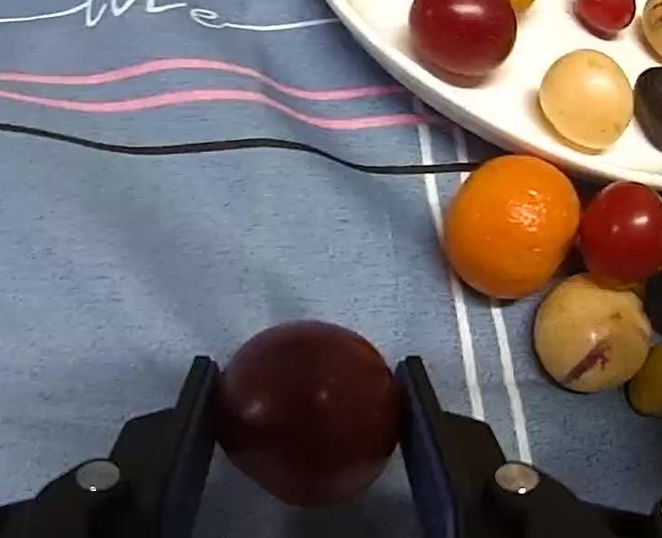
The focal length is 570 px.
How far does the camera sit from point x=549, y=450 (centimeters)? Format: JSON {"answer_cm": 16.6}
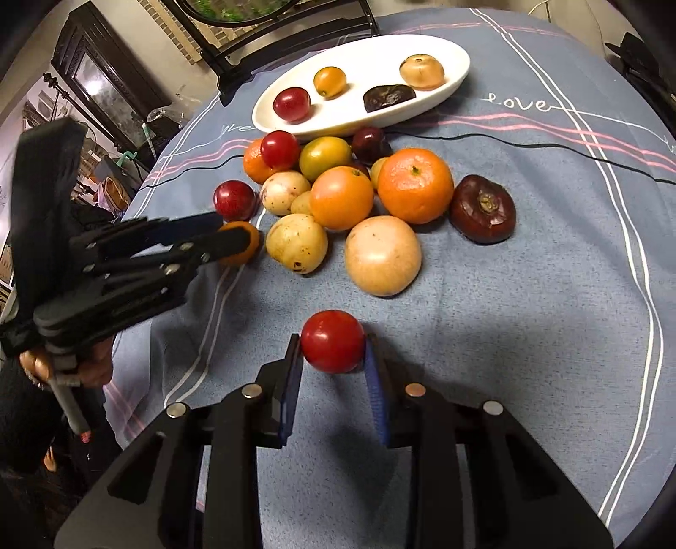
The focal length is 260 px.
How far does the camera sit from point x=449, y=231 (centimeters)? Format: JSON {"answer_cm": 14.4}
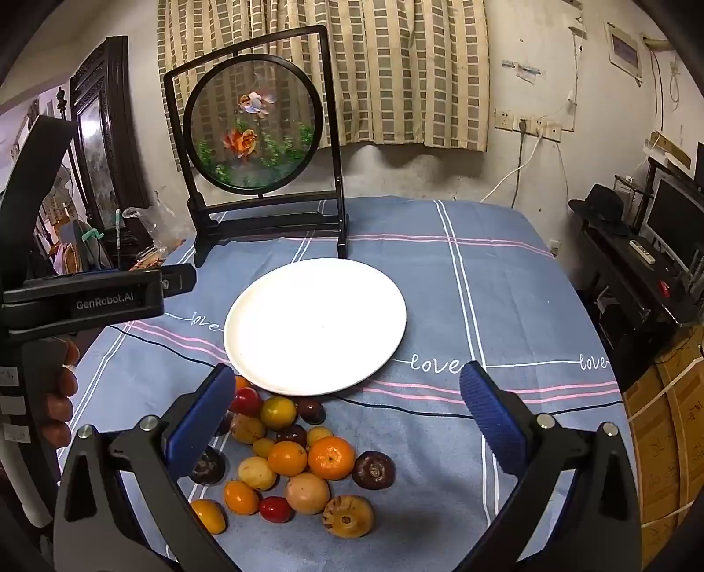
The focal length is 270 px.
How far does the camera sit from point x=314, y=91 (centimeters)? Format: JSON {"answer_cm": 38.6}
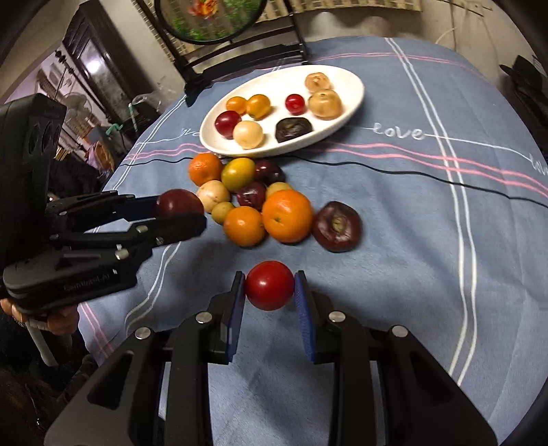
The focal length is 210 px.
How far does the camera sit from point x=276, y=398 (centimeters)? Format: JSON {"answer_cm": 11.8}
